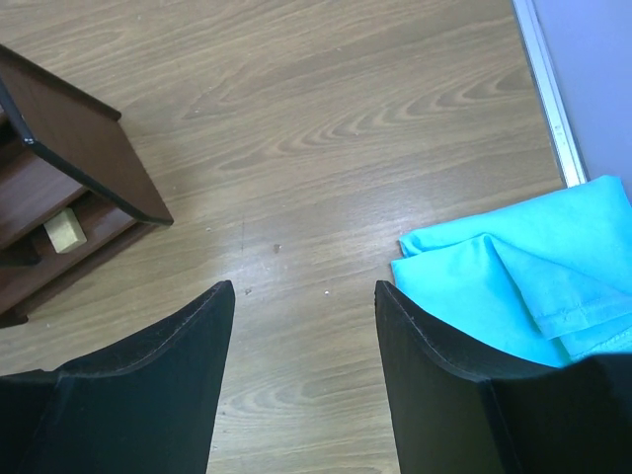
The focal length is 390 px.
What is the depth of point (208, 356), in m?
0.11
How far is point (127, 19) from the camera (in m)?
0.39
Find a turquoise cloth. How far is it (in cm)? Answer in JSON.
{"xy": [529, 276], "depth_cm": 27.7}
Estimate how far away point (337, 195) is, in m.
0.34
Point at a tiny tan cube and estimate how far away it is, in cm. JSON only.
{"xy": [64, 231], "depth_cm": 31.2}
